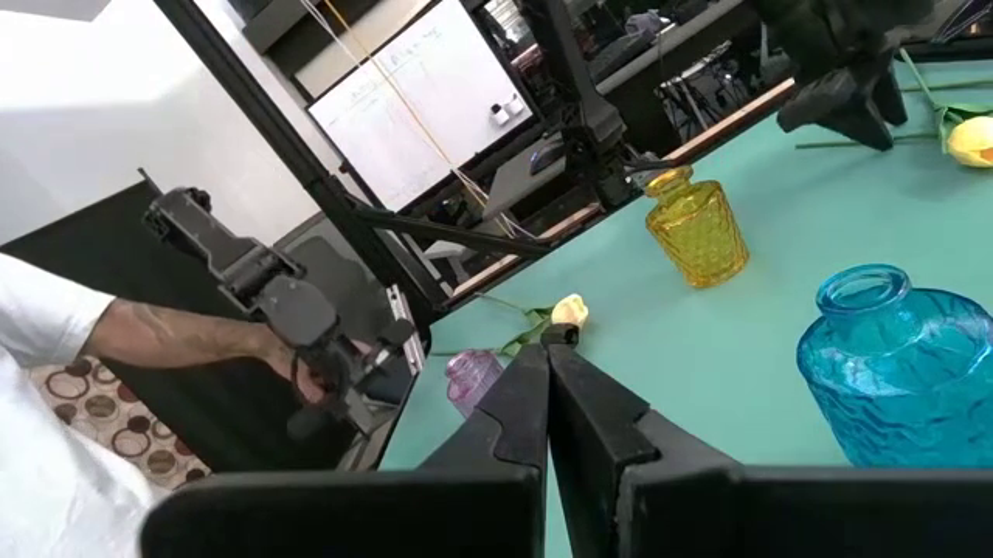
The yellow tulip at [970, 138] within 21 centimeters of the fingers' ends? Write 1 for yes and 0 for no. 0
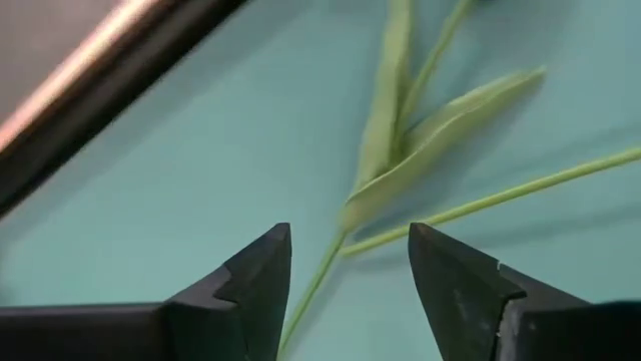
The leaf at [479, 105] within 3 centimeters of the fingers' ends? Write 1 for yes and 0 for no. 0
